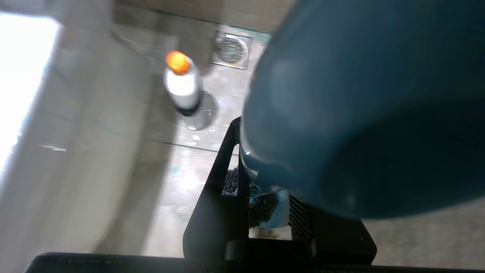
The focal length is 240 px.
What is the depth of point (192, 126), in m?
0.591
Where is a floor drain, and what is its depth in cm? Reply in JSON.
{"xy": [233, 44], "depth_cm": 67.7}
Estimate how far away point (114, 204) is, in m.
0.567
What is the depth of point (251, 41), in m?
0.682
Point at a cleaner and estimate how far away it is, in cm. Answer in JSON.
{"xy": [182, 84], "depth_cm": 39.7}
